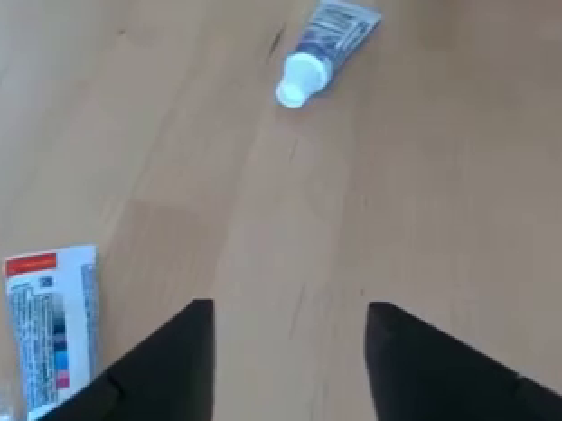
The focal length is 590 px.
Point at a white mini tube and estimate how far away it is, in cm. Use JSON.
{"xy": [320, 46], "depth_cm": 29.7}
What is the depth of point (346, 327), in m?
0.226
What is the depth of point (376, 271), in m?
0.241
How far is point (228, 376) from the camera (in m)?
0.215
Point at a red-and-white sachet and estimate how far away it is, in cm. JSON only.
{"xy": [51, 340], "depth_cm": 21.2}
